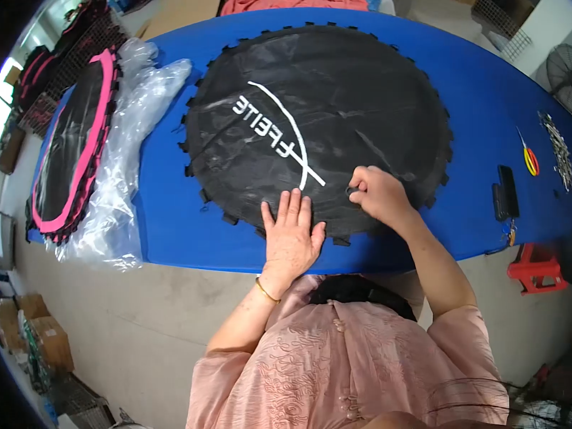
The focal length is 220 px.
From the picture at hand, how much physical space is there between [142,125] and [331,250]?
628mm

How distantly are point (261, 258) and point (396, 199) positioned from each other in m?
0.28

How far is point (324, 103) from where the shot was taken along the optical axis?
0.52m

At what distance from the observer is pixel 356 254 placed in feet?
1.44

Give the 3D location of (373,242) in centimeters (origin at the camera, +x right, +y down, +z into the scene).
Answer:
(18.1, 5.9, 43.0)

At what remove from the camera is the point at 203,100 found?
523 mm

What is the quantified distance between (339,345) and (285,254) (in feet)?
0.64

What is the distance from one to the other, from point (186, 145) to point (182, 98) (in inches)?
7.13

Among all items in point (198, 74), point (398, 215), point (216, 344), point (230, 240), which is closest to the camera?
point (398, 215)

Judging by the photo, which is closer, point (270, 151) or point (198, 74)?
point (270, 151)

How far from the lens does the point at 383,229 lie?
16.54 inches

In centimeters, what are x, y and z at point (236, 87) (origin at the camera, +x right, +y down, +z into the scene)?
(-14.8, -35.2, 53.5)

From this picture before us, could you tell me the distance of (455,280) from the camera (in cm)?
27.8

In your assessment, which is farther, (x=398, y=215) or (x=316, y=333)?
(x=398, y=215)

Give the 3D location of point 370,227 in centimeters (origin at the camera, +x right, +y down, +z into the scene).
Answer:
(16.9, 2.7, 42.2)

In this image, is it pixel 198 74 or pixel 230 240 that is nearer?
pixel 230 240

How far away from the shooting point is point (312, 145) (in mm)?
484

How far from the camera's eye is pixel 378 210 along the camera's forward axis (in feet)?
1.16

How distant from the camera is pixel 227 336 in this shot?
367 millimetres

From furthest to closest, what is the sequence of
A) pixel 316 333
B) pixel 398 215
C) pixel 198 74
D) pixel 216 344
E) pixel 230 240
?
pixel 198 74 → pixel 230 240 → pixel 216 344 → pixel 398 215 → pixel 316 333

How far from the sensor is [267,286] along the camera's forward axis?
38.8 centimetres

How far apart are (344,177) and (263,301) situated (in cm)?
29.8

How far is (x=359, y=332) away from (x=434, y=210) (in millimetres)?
349
